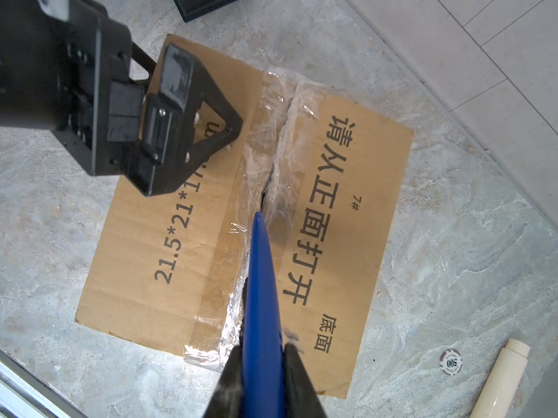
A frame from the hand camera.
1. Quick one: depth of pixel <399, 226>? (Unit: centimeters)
41.3 cm
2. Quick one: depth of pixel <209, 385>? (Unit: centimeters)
32.7 cm
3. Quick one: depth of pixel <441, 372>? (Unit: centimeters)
40.7 cm
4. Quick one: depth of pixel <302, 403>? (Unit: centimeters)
5.9 cm
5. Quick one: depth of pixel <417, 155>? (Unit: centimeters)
43.1 cm
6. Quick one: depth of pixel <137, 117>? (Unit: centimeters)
11.4 cm
